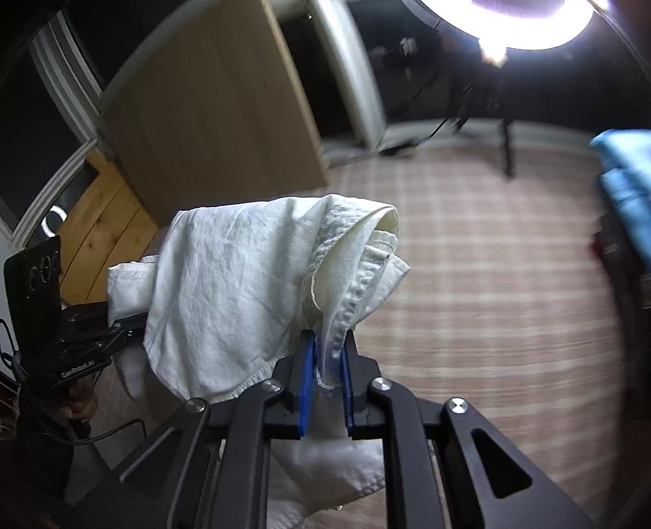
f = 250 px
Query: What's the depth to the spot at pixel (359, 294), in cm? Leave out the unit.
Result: 12.5
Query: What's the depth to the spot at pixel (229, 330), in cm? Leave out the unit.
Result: 15.0
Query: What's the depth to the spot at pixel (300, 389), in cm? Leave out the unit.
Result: 7.7
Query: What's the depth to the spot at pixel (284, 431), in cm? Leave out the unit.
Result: 6.4
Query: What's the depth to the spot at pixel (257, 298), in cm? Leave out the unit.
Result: 15.3
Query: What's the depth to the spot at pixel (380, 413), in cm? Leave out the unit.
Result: 6.9
